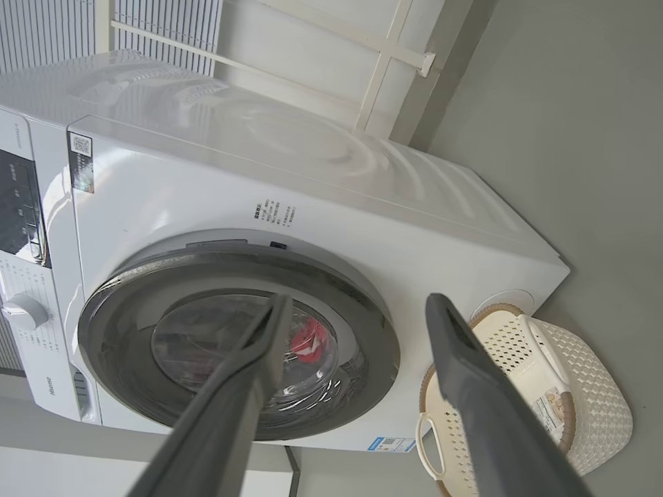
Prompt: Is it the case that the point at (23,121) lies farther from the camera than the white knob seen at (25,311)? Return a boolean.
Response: false

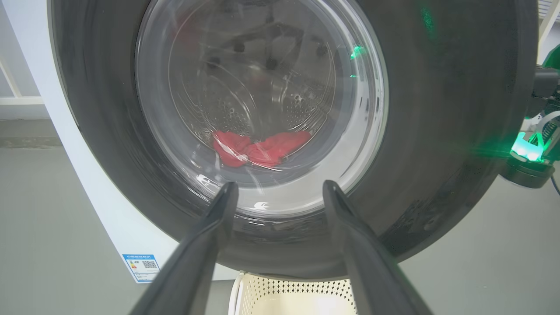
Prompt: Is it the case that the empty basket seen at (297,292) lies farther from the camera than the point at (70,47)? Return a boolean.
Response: true

